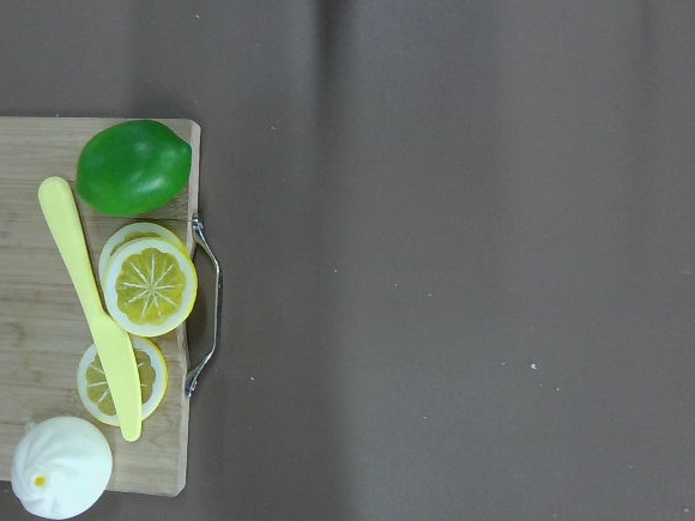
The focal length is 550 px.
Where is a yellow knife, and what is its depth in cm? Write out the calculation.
Pixel: (54, 194)
Edges: (51, 177), (141, 428)
Span in the image = √((141 - 51)² + (428 - 177)²) = 267 px
Physical span ≈ 16.9 cm
Depth = focal length × physical span / span in the image = 550 × 16.9 / 267 = 34.8 cm
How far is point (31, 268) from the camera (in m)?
0.36
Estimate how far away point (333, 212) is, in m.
0.36
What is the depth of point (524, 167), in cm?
34.8
